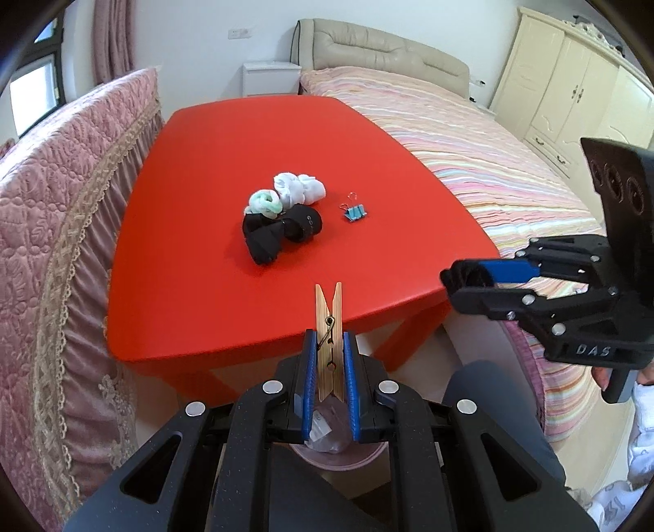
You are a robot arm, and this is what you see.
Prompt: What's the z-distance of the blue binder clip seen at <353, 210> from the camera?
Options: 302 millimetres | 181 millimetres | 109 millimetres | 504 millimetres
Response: 302 millimetres

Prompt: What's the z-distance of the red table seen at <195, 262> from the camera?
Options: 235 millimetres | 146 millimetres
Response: 235 millimetres

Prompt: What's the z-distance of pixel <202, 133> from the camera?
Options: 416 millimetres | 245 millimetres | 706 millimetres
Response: 416 millimetres

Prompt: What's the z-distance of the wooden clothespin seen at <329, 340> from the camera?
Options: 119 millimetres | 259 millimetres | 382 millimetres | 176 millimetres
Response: 119 millimetres

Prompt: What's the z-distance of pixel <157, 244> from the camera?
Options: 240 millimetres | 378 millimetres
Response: 240 millimetres

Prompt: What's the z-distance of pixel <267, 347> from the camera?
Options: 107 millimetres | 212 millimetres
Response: 212 millimetres

